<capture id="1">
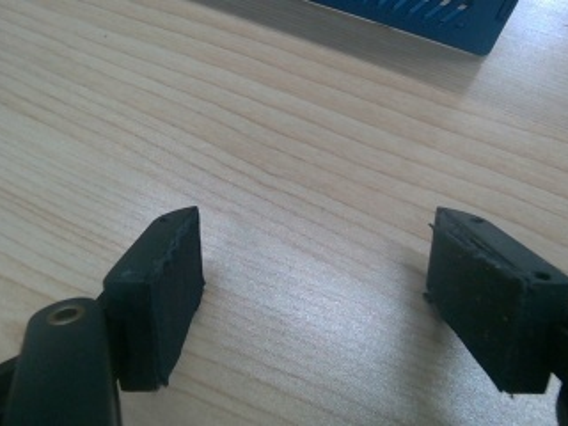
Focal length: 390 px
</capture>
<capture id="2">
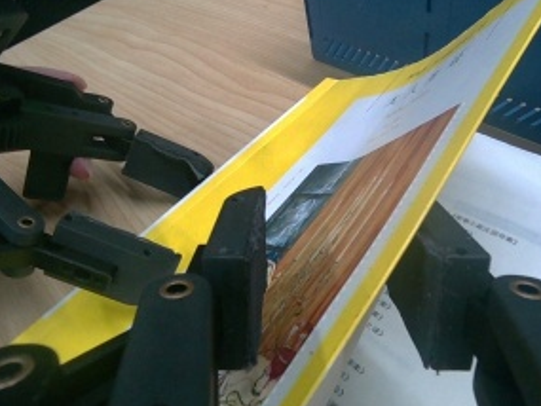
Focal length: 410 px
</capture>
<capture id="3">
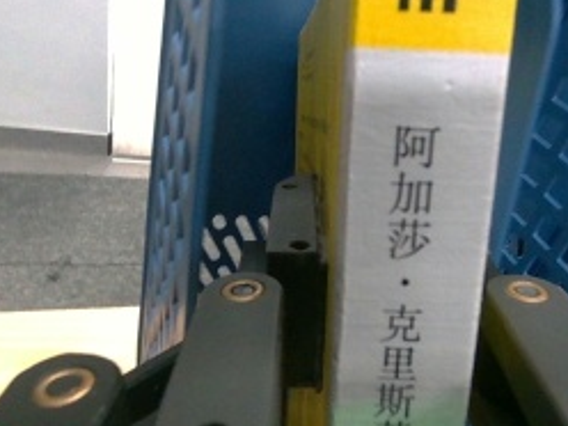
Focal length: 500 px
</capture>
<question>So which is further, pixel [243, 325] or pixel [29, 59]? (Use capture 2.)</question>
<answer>pixel [29, 59]</answer>
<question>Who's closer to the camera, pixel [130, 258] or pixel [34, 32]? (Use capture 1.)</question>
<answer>pixel [130, 258]</answer>
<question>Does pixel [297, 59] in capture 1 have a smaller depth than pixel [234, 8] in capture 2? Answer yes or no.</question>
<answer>yes</answer>
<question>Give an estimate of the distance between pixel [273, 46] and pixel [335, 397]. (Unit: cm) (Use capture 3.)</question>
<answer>about 13.9 cm</answer>
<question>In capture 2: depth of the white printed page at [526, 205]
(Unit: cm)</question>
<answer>about 16.8 cm</answer>
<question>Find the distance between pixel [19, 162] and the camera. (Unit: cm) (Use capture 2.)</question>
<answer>about 26.5 cm</answer>
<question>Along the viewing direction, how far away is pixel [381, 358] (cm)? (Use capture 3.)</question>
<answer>about 6.7 cm</answer>
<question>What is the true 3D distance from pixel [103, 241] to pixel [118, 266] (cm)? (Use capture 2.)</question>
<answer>about 1.0 cm</answer>
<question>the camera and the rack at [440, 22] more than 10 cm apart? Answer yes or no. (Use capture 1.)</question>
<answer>yes</answer>
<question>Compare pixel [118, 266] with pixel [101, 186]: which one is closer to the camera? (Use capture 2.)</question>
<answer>pixel [118, 266]</answer>
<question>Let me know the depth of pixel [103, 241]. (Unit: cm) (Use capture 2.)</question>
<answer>about 13.4 cm</answer>
